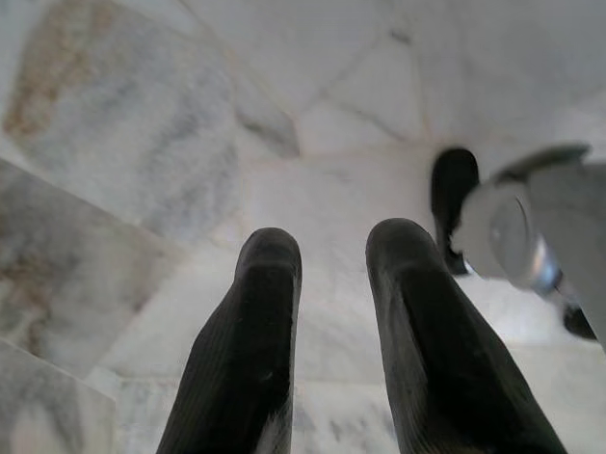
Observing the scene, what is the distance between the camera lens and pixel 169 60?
63.7 centimetres

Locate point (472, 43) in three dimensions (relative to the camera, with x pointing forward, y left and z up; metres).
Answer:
(0.575, -0.255, 0.275)

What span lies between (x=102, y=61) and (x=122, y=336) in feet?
1.62

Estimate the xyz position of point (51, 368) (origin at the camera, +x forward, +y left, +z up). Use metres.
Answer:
(0.767, 0.494, -0.279)

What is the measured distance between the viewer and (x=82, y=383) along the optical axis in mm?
765

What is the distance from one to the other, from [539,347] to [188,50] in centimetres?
75.7

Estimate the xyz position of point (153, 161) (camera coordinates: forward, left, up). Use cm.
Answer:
(66.7, 25.5, 11.2)

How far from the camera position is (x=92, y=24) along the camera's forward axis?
0.64 meters

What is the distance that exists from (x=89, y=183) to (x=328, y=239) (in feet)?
1.42

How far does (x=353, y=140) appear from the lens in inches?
24.38

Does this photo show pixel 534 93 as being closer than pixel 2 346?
Yes

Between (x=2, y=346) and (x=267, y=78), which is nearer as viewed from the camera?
(x=267, y=78)

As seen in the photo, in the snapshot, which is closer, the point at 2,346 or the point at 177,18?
the point at 177,18

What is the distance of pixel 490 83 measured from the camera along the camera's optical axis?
0.58 metres

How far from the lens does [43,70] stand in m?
0.67

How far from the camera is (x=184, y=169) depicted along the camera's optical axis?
2.173 feet

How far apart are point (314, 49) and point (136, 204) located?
39.9 centimetres

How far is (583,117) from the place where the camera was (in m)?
0.57

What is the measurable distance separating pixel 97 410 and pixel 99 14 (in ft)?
2.38

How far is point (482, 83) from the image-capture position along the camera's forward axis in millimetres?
582

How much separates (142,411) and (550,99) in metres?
0.90
